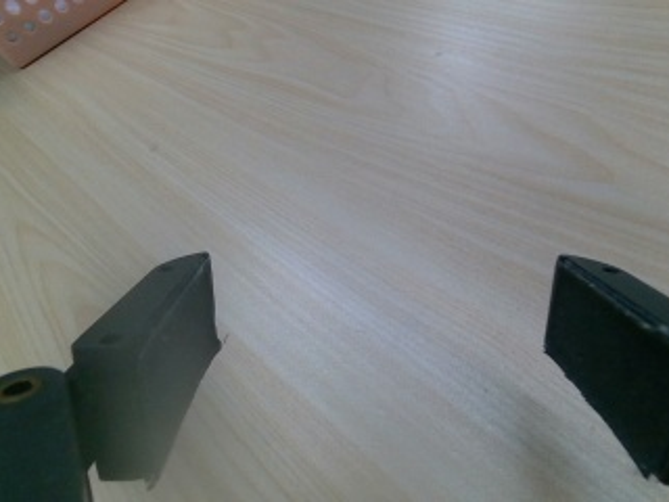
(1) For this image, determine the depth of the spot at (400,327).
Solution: 15.6 centimetres or so.
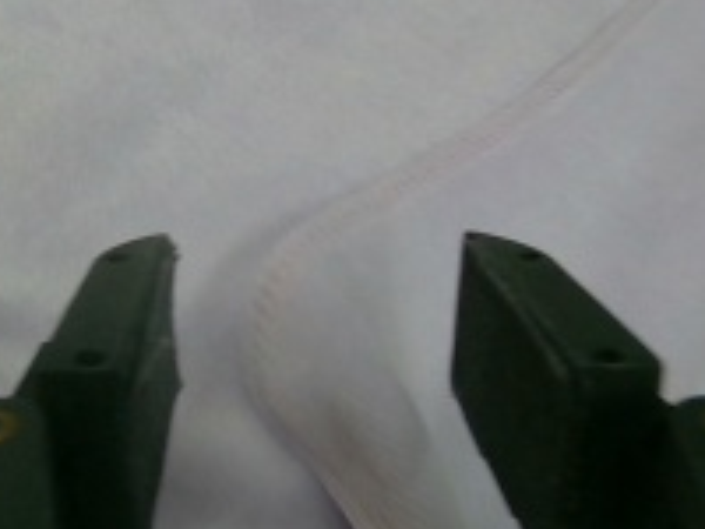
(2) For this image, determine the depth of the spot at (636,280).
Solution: 19.5 centimetres or so.
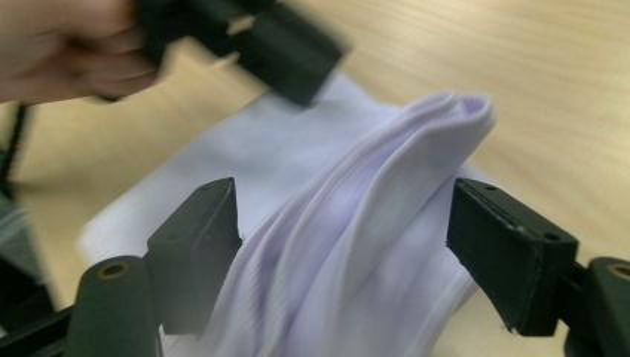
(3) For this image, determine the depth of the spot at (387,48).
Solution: 28.4 centimetres or so.
